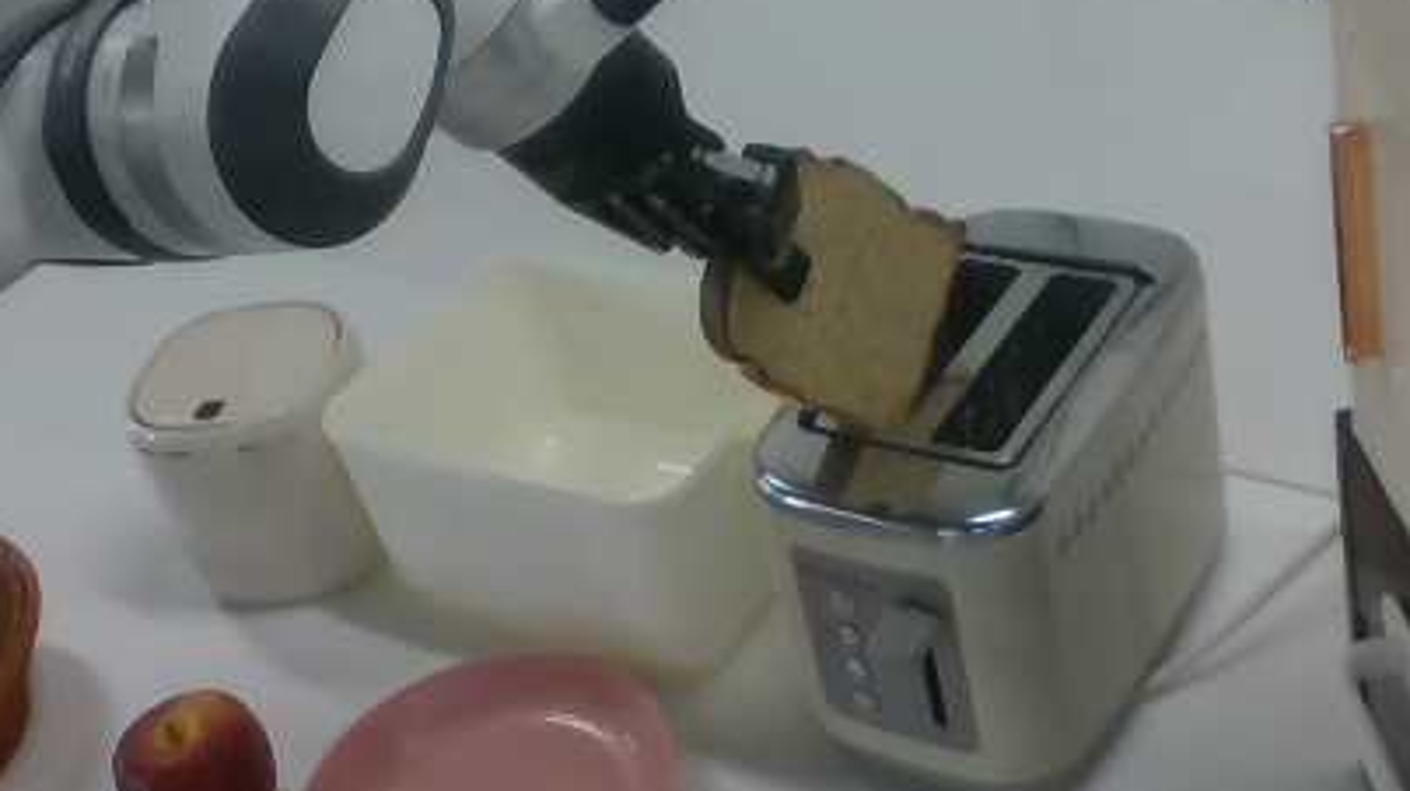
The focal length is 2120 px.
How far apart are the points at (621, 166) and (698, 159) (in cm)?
3.7
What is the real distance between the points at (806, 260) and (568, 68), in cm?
18.7
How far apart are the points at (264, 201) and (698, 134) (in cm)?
22.1
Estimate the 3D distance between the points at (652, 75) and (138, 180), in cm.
21.6
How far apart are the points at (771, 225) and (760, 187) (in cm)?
2.5
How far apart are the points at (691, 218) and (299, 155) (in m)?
0.23
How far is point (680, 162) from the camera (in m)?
0.85
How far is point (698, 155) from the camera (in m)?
0.85
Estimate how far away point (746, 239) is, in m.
0.90
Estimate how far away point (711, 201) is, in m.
0.87
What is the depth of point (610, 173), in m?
0.83
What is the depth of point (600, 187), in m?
0.84
